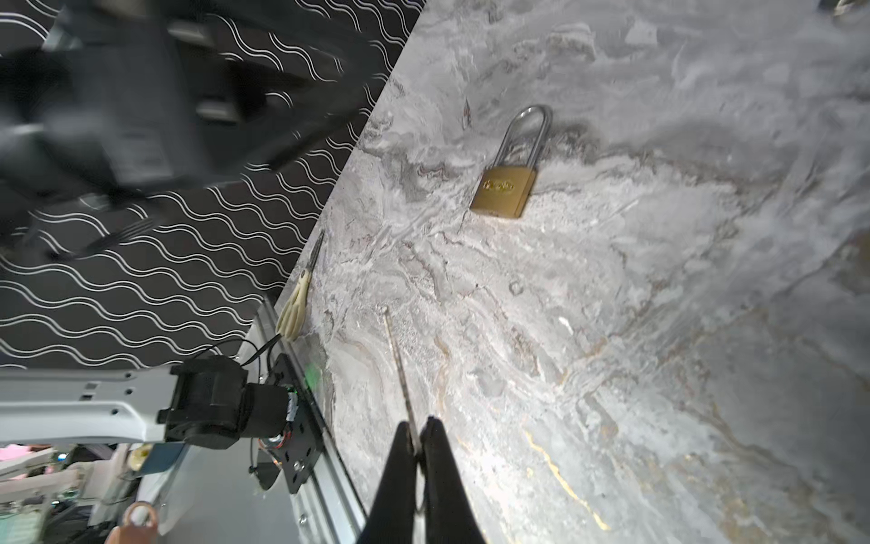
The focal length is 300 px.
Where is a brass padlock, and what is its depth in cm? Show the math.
Position in the image: (505, 182)
Edge pixels: (493, 215), (538, 105)
Size in the image = √((538 − 493)² + (215 − 105)²) = 119 px
Physical size ≈ 12.3 cm
Distance = focal length × physical size ÷ size in the image = 300 × 12.3 ÷ 119 = 31.0 cm
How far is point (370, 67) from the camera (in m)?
0.122
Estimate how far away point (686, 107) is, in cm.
22.0
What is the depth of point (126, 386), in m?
0.311
